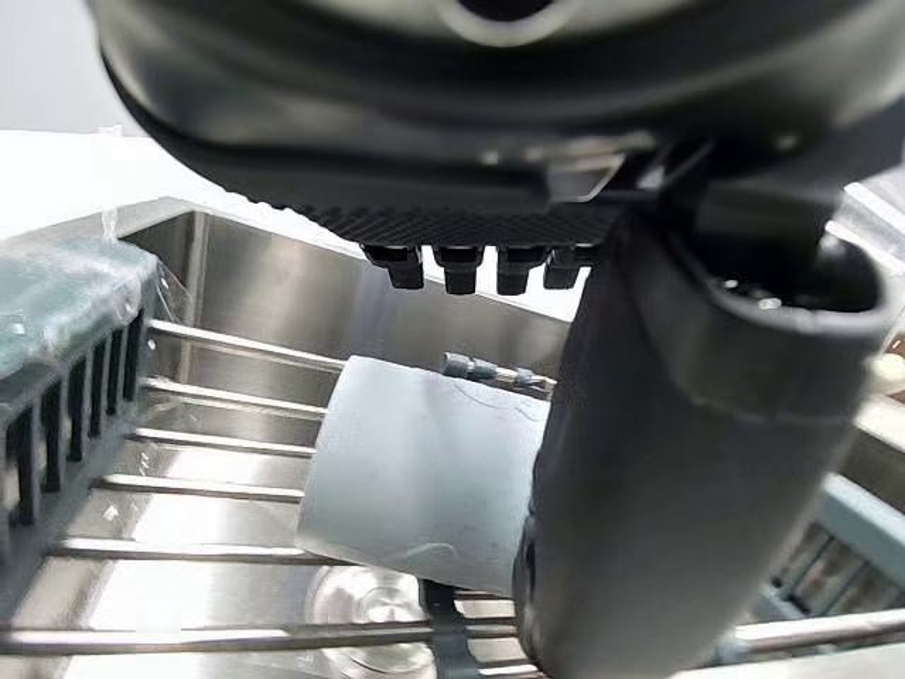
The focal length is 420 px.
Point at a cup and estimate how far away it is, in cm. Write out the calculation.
Location: (426, 483)
Endpoints: (400, 570), (441, 375)
Apparent span = √((441 − 400)² + (570 − 375)²) = 199 px
Actual span ≈ 7.2 cm
Distance from the camera = focal length × actual span / apparent span = 420 × 7.2 / 199 = 15.2 cm
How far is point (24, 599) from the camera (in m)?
0.12
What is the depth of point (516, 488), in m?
0.15
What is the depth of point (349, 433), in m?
0.15
